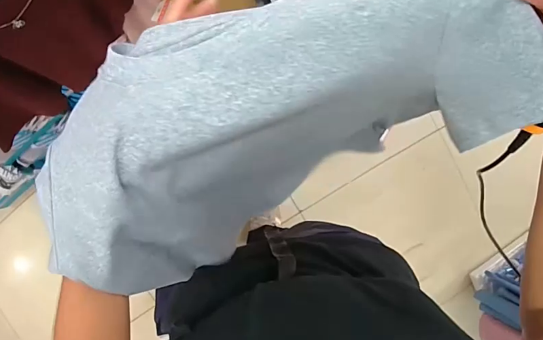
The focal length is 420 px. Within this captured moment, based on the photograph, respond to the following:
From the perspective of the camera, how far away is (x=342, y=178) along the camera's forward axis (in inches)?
52.07

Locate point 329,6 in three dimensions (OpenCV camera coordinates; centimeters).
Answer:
(3.5, -10.9, 25.9)

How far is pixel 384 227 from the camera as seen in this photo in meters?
1.455

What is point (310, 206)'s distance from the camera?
4.432 ft

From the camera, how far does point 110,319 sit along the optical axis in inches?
13.80

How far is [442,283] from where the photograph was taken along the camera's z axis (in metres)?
1.395

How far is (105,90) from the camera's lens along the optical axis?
1.022ft

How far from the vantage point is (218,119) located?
0.290 m

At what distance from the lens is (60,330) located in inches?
13.18

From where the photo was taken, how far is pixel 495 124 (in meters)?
0.298
